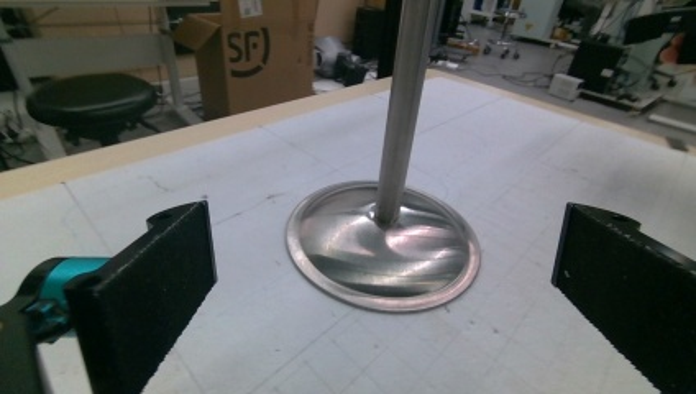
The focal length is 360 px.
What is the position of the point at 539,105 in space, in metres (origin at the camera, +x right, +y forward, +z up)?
(0.335, 0.622, 0.160)

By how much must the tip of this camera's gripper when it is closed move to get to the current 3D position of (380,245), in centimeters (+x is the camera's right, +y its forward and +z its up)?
(1.3, 14.5, -2.8)

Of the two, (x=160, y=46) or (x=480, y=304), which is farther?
(x=160, y=46)

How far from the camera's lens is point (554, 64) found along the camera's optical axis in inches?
139.52

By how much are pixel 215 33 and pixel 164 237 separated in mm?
1638

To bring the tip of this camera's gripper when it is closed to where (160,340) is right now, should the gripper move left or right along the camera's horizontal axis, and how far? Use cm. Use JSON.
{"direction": "left", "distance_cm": 4.5}

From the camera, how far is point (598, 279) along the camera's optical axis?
0.263 feet

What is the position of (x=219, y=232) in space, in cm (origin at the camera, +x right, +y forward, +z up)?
(-9.7, 26.7, -2.6)

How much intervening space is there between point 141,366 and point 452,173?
348 millimetres

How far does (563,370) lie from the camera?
0.198m

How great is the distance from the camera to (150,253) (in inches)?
2.57

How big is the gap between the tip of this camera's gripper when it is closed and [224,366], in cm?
12.9

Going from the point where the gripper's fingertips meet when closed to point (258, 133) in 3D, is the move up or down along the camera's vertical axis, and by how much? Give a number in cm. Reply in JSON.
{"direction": "up", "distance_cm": 8.1}

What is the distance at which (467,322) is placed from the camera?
21.9 centimetres

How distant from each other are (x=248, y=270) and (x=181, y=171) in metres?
0.147

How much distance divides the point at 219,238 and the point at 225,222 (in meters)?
0.019

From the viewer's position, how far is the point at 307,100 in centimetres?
55.5

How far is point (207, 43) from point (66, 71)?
63.7 cm

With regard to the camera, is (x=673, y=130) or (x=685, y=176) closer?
(x=685, y=176)

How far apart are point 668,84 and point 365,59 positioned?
108.96 inches

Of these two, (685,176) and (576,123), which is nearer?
(685,176)

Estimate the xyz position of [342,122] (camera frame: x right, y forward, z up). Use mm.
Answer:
(-8, 459, 96)

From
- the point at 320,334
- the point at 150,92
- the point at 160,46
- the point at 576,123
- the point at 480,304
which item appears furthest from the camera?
the point at 160,46

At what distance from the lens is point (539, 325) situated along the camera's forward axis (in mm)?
221

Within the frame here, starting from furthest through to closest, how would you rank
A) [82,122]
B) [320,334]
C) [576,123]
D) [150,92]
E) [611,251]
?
[150,92], [82,122], [576,123], [320,334], [611,251]

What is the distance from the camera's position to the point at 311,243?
0.846 ft

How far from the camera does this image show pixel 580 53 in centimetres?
265.8
